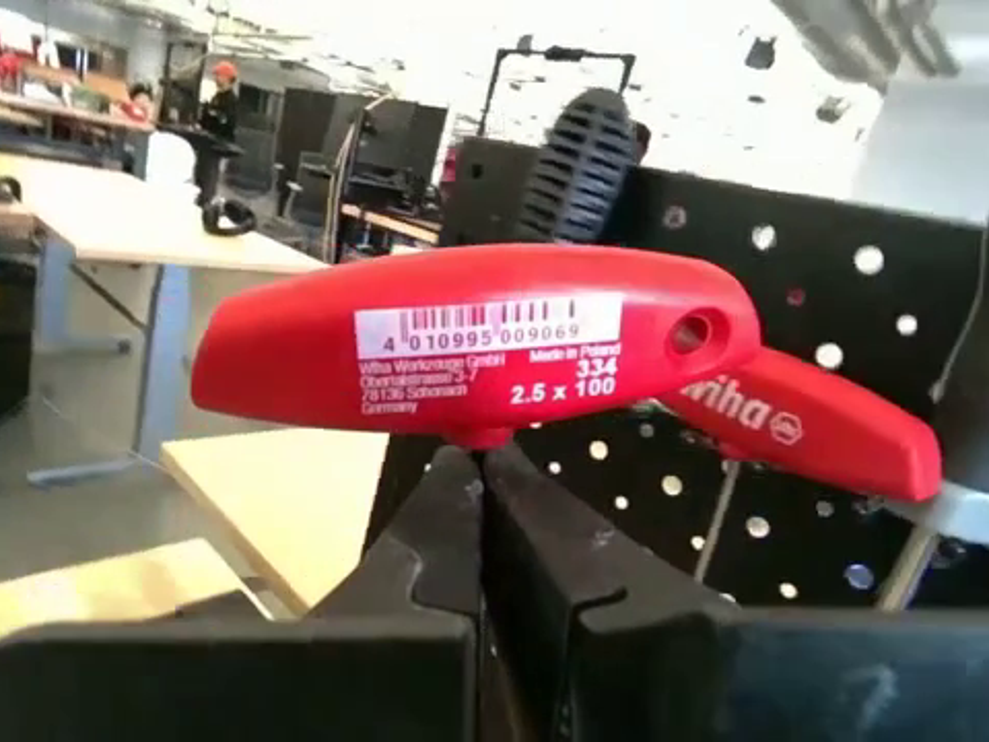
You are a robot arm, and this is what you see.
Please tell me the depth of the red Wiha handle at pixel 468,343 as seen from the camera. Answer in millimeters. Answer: That's 84 mm.
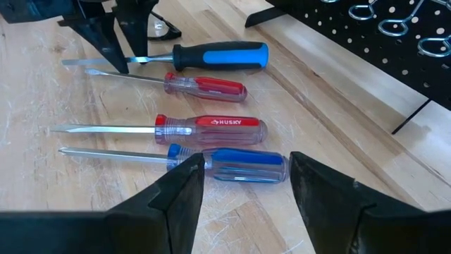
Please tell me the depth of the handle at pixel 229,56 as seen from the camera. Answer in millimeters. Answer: That's 283 mm.
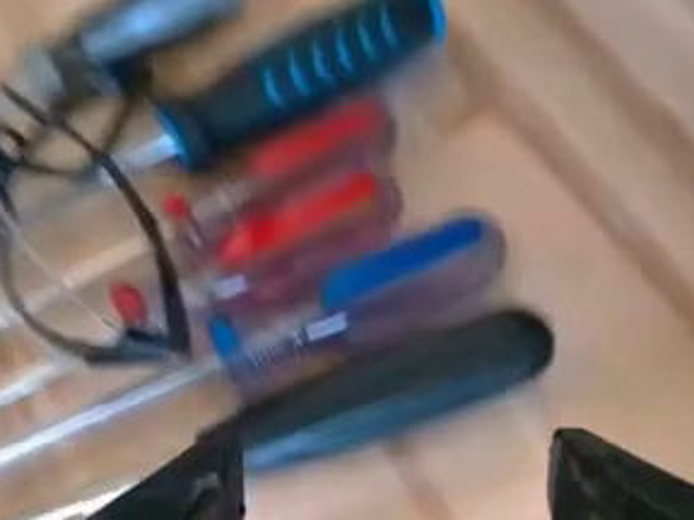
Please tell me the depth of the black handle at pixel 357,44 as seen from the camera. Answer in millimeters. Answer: That's 298 mm.
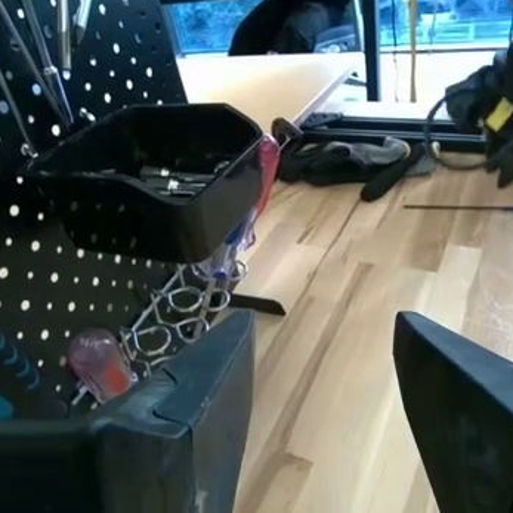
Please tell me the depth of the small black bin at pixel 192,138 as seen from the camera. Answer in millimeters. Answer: That's 315 mm.
